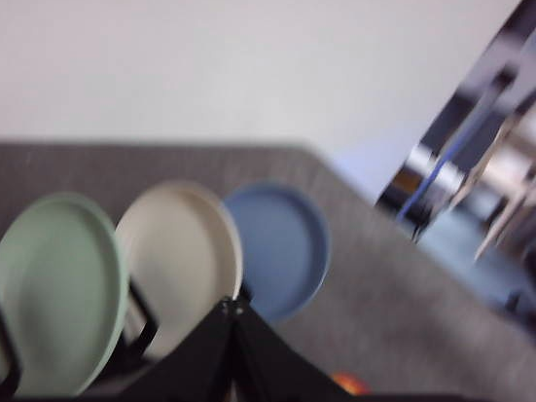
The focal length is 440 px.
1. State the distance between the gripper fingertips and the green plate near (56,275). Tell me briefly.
Close to 0.370 m.
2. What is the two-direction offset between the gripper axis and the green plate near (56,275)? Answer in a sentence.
Move 0.177 m left and 0.136 m down.
